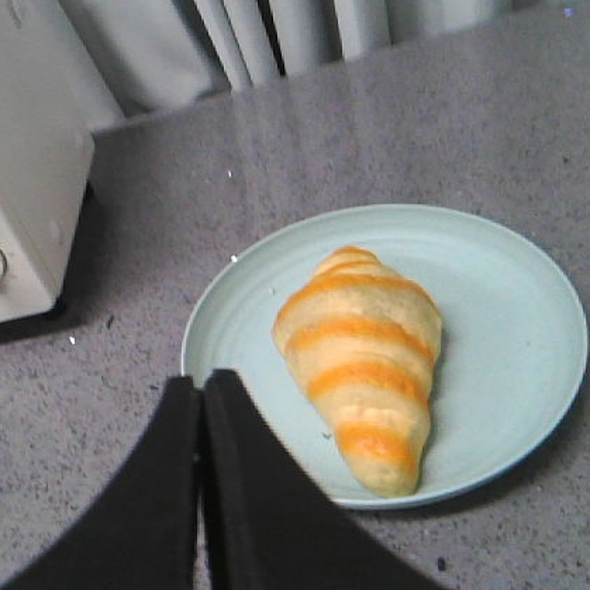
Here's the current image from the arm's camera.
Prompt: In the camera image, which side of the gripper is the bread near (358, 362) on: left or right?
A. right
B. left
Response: A

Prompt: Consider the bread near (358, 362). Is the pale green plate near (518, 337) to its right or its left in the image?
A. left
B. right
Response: B

